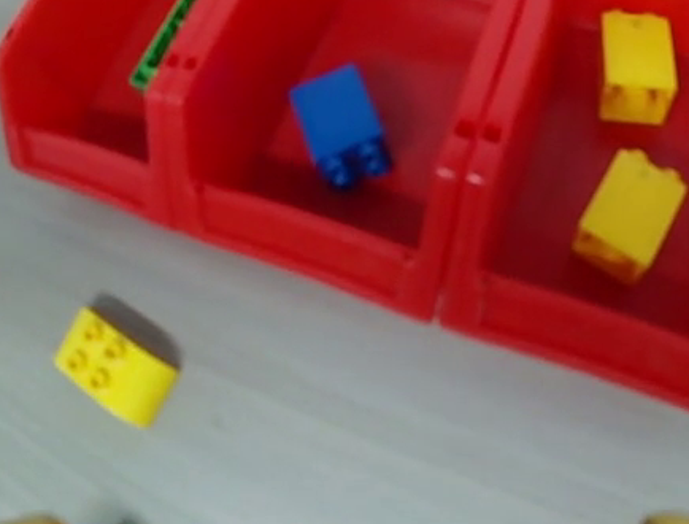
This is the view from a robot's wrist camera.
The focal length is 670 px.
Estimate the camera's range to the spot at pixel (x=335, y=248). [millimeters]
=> 255 millimeters
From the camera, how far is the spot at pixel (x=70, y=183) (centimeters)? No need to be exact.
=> 31 centimeters
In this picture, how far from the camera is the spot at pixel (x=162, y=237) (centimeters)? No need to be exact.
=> 32 centimeters
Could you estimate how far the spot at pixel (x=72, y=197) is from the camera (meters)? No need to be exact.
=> 0.35 meters
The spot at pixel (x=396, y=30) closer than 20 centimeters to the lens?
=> no
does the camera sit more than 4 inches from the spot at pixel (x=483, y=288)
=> yes
